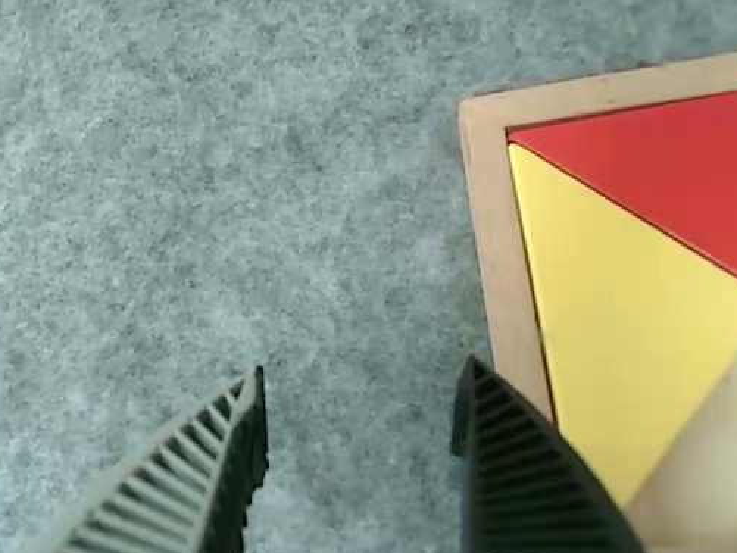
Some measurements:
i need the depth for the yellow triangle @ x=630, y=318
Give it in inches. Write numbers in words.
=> six inches
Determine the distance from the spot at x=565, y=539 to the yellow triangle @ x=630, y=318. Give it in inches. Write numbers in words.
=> three inches
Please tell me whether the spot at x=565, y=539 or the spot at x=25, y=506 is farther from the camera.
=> the spot at x=25, y=506
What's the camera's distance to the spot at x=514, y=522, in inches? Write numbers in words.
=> three inches
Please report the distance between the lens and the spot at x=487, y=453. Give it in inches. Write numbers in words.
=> four inches
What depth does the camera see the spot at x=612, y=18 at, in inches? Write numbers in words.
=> seven inches
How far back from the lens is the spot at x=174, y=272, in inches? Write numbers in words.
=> seven inches
